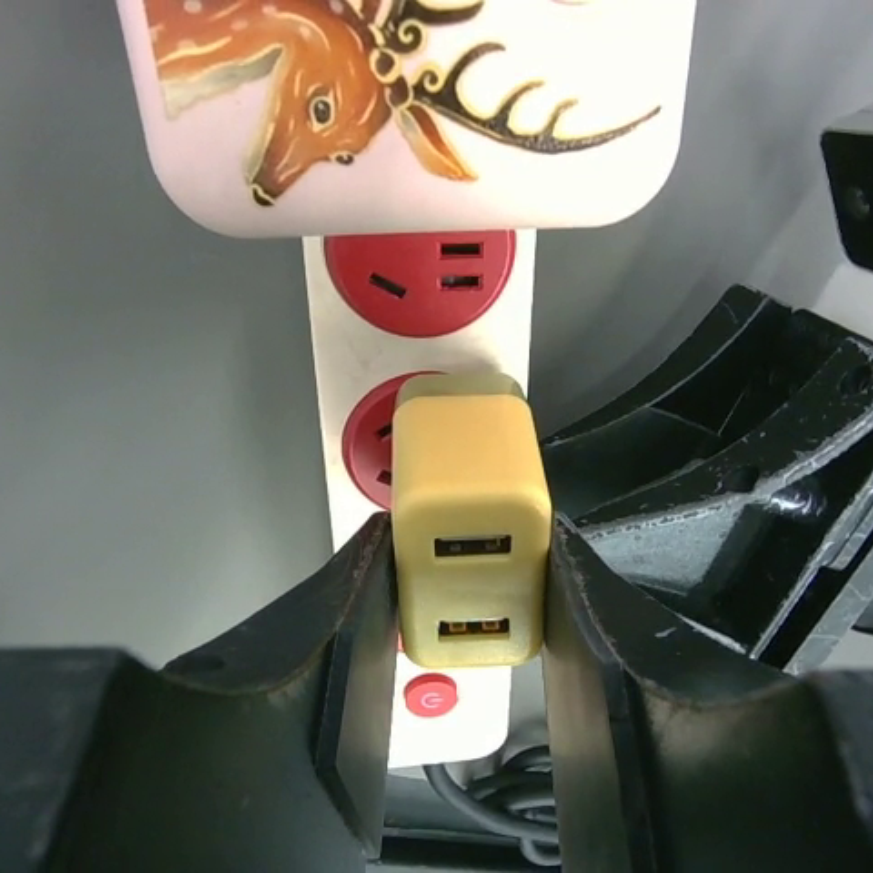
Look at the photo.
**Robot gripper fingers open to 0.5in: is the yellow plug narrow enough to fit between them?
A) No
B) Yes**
A

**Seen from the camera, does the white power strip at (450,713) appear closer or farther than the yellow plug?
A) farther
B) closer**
A

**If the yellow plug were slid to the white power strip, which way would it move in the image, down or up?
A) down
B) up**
A

